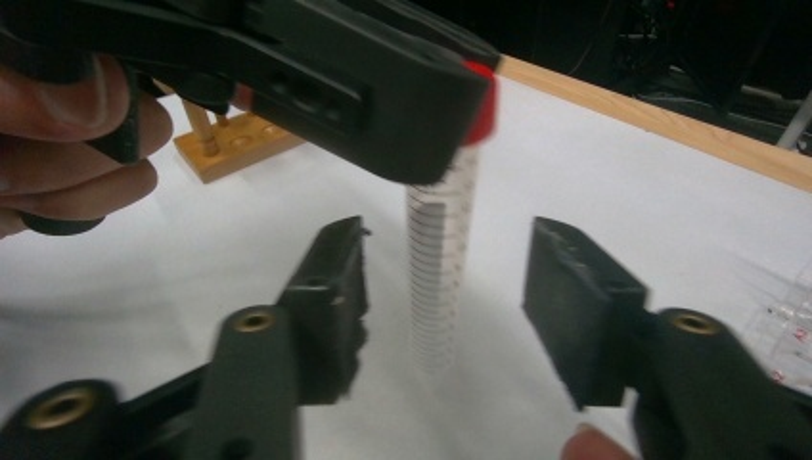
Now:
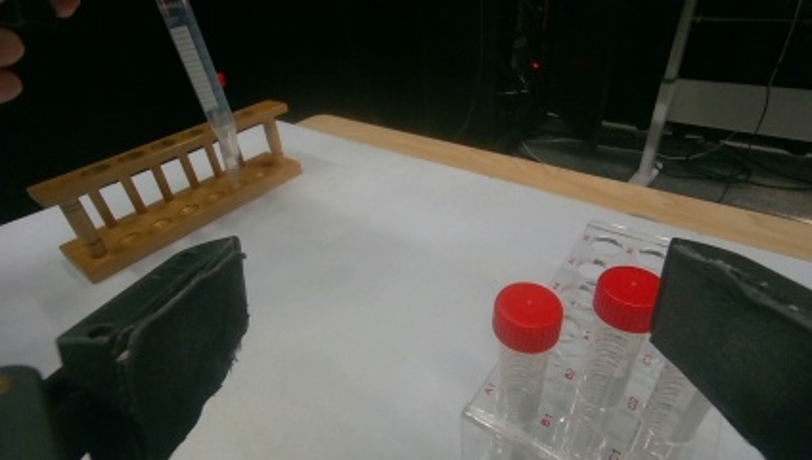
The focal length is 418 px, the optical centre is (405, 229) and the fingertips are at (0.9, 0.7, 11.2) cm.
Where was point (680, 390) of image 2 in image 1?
out of view
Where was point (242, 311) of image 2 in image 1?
[650, 360]
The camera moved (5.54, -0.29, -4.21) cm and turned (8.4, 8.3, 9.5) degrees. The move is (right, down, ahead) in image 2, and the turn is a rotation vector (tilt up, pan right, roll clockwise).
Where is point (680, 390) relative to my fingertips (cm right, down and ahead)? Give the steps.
Same point in image 1: out of view, so can't triangulate
Estimated depth: about 14.2 cm
Right of the camera: about 9.5 cm
Down from the camera: about 5.5 cm
From the fingertips = (right, down, depth) - fingertips = (9.5, 5.5, 14.2) - (0.9, 0.7, 11.2) = (8.6, 4.8, 3.0) cm
If I closed now, would that point be between the fingertips? no
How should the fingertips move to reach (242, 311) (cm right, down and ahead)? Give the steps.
Same point in image 1: (650, 360)
Lens distortion: small
Corrected for the turn = (650, 360) rotated by (-8.4, -8.3, -9.5) degrees = (606, 381)
Shift in x = 606 - 242 = 364 px
Pixels from centre = 606 - 405 = 201 px
Depth = (focal length * move right - pixels from centre * move ahead) / shift = (418 * 5.54 - 201 * (-4.21)) / 364 = (2315.72 - (-846.21)) / 364 = 3161.93 / 364 = 8.7 cm
Right of the camera = (x - centre x) * depth / focal length = (242 - 405) * 8.7 / 418 = -3.4 cm
Down from the camera = (y - centre y) * depth / focal length = (311 - 229) * 8.7 / 418 = 1.7 cm
From the fingertips = (right, down, depth) - fingertips = (-3.4, 1.7, 8.7) - (0.9, 0.7, 11.2) = (-4.3, 1.0, -2.5) cm
If I closed now, would that point be between the fingertips? maybe
